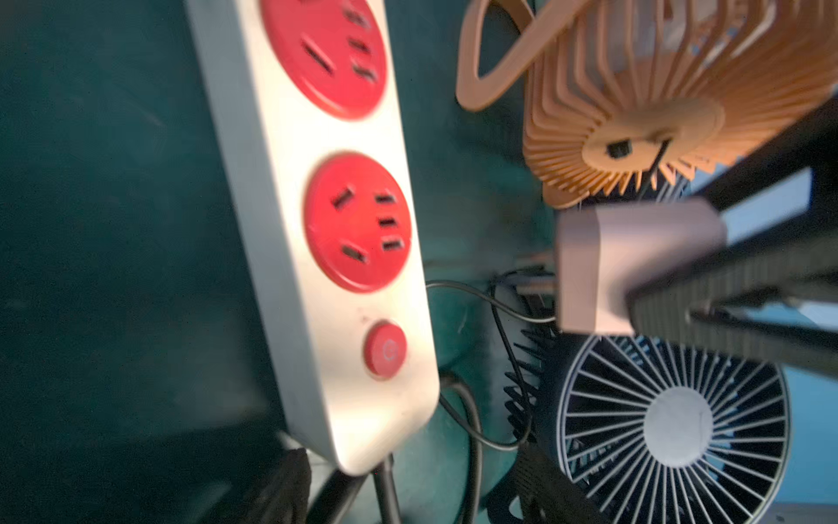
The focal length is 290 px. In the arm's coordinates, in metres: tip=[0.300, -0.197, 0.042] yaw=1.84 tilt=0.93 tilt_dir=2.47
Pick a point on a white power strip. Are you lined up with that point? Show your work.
White power strip: at (345, 310)
Where the gripper would land if it went straight down: (363, 411)
Gap right in the image ~ -0.030 m
Gap up in the image ~ 0.041 m
Image right, in the arm's axes = (cos(yaw), sin(yaw)) = (cos(1.84), sin(1.84)) = (-0.266, 0.964)
Image up, in the arm's axes = (-sin(yaw), cos(yaw)) = (-0.964, -0.266)
Move = gap right * image right + gap up * image up = -0.030 * (-0.266, 0.964) + 0.041 * (-0.964, -0.266) = (-0.032, -0.040) m
New position = tip + move = (0.300, -0.197) + (-0.032, -0.040) = (0.268, -0.237) m
Distance to move = sqrt((-0.032)**2 + (-0.040)**2) = 0.051 m
Lined up (within 0.02 m)? 0.051 >= 0.02, so no
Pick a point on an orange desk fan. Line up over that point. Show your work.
Orange desk fan: at (679, 81)
Where the gripper would land if it went straight down: (363, 411)
Gap right in the image ~ 0.088 m
Gap up in the image ~ 0.123 m
Image right, in the arm's axes = (cos(yaw), sin(yaw)) = (cos(1.84), sin(1.84)) = (-0.266, 0.964)
Image up, in the arm's axes = (-sin(yaw), cos(yaw)) = (-0.964, -0.266)
Move = gap right * image right + gap up * image up = 0.088 * (-0.266, 0.964) + 0.123 * (-0.964, -0.266) = (-0.142, 0.052) m
New position = tip + move = (0.300, -0.197) + (-0.142, 0.052) = (0.158, -0.145) m
Distance to move = sqrt((-0.142)**2 + 0.052**2) = 0.151 m
Already lined up (within 0.02 m)? 0.151 >= 0.02, so no
